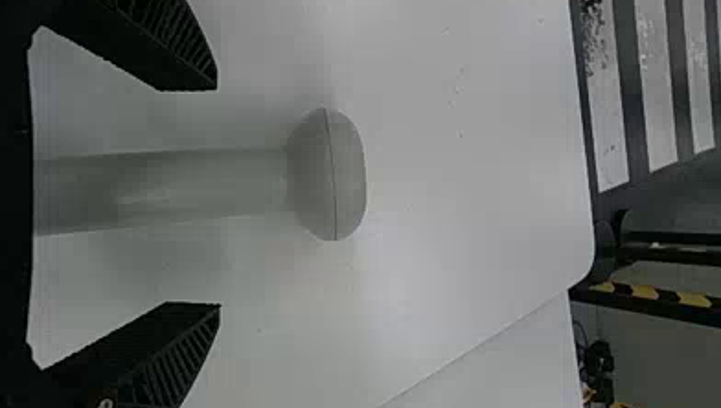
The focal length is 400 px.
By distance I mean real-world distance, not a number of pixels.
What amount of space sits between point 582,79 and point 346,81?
2.165m

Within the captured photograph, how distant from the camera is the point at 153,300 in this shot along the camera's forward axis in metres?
0.203

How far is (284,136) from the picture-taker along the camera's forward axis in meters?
0.243

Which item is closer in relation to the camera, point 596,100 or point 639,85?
point 596,100

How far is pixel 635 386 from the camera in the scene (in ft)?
6.532

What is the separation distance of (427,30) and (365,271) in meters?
0.194

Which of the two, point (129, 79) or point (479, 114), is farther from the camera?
point (479, 114)

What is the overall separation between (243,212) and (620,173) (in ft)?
8.623

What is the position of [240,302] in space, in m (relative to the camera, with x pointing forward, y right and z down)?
(0.228, -0.068, 0.055)

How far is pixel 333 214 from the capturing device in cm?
18.2

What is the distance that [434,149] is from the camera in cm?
31.6

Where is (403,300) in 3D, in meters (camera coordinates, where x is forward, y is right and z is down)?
(0.297, 0.032, 0.071)

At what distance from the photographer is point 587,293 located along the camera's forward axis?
134.8 cm

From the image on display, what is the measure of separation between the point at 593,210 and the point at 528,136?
1.997 m

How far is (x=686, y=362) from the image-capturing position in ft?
5.903

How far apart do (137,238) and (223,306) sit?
58 mm

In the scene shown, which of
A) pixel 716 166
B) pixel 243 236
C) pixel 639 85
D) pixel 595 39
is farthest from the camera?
pixel 716 166

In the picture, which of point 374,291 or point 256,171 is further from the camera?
point 374,291

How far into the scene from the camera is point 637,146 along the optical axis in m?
2.418

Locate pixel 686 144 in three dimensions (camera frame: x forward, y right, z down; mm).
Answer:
(2979, 2497, -458)

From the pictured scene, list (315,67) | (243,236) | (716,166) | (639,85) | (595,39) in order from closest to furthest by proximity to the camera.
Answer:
(243,236) < (315,67) < (595,39) < (639,85) < (716,166)

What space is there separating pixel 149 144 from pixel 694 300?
2.256 metres

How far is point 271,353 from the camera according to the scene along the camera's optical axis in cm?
23.8
